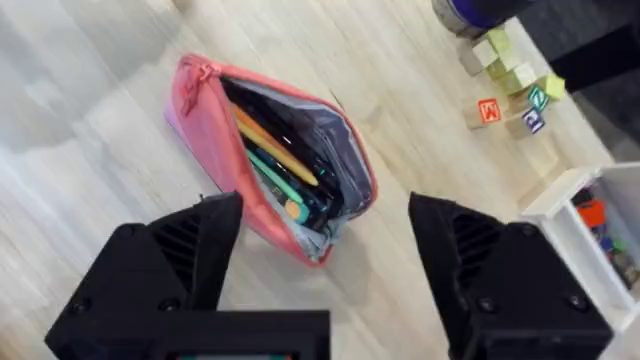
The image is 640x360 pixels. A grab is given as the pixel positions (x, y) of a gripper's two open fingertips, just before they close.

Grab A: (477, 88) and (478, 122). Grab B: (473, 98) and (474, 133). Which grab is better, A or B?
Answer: B

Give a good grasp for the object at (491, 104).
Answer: [[474, 99], [479, 133]]

